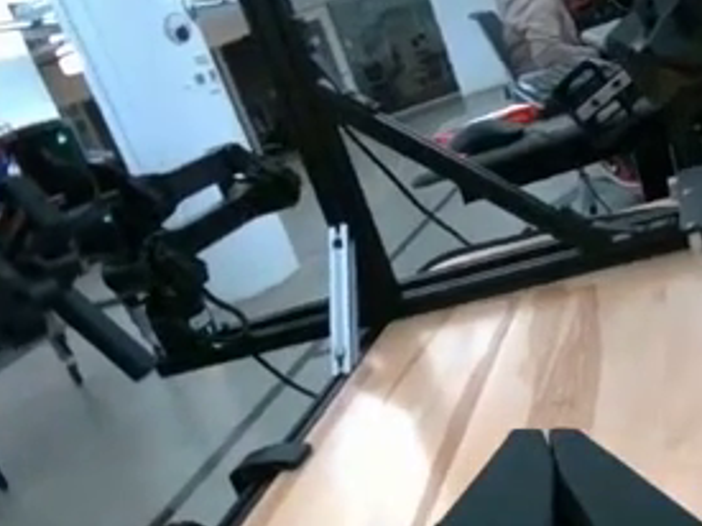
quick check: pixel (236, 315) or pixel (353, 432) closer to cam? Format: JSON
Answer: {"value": "pixel (353, 432)"}
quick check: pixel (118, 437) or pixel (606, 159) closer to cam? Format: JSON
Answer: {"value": "pixel (606, 159)"}
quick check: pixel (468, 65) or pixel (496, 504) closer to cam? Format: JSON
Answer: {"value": "pixel (496, 504)"}
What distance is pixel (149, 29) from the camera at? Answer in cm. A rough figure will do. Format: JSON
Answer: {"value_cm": 501}
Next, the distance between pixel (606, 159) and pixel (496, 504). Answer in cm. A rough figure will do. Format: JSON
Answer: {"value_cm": 115}
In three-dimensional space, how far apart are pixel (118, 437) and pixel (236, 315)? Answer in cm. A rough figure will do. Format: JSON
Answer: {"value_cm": 282}
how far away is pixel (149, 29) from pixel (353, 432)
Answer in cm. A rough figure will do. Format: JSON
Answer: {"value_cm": 476}
